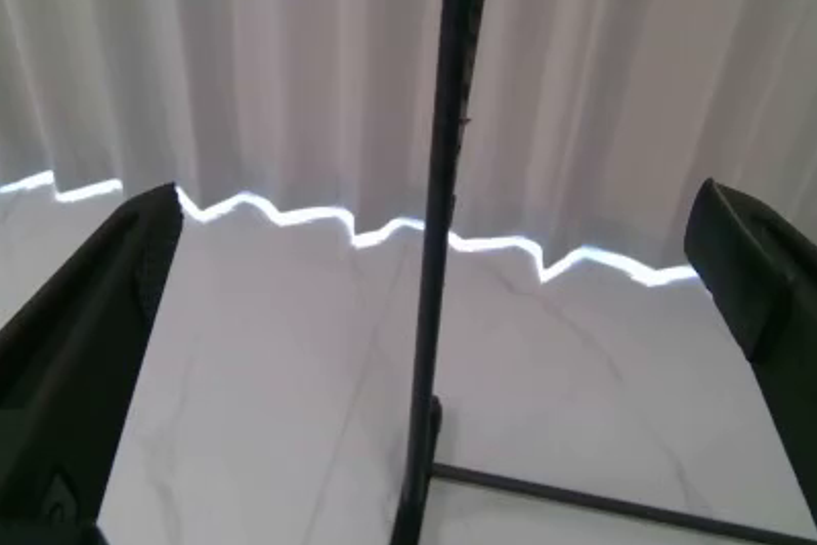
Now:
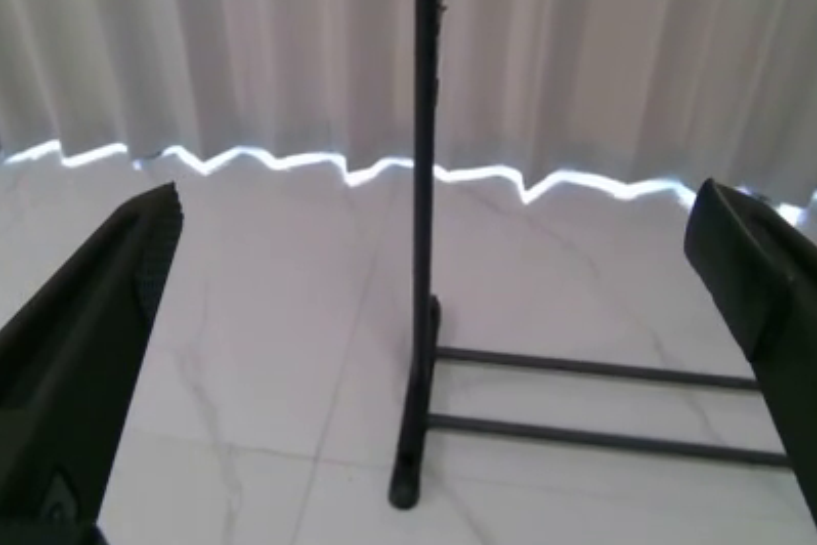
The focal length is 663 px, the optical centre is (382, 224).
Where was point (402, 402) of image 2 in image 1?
[390, 528]
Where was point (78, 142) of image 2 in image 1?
[73, 175]
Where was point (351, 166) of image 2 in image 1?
[359, 227]
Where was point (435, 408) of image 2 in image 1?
[425, 542]
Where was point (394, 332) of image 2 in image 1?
[388, 435]
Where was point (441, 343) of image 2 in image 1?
[439, 458]
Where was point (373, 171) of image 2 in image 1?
[383, 232]
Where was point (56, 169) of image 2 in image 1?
[48, 203]
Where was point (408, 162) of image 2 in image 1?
[420, 226]
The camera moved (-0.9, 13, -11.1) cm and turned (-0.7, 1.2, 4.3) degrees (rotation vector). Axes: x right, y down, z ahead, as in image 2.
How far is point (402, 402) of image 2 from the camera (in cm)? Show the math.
Match in image 1: (390, 528)
Lens distortion: small
Without the rotation = (390, 528) rotated by (0.7, -1.2, -4.3) degrees = (398, 517)
Shift in y = 517 − 402 = 115 px
Pixels from centre = 517 − 224 = 293 px
Depth = (focal length × move down − pixels from centre × move ahead) ÷ shift = (663 × 13 − 293 × (-11.1)) ÷ 115 = (8619 − (-3252.3)) ÷ 115 = 11871.3 ÷ 115 = 103.2 cm
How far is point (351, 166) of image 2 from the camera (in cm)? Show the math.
Match in image 1: (359, 227)
Lens distortion: small
Without the rotation = (359, 227) rotated by (0.7, -1.2, -4.3) degrees = (345, 221)
Shift in y = 221 − 166 = 55 px
Pixels from centre = 221 − 224 = -3 px
Depth = (focal length × move down − pixels from centre × move ahead) ÷ shift = (663 × 13 − (-3) × (-11.1)) ÷ 55 = (8619 − 33.3) ÷ 55 = 8585.7 ÷ 55 = 156.1 cm
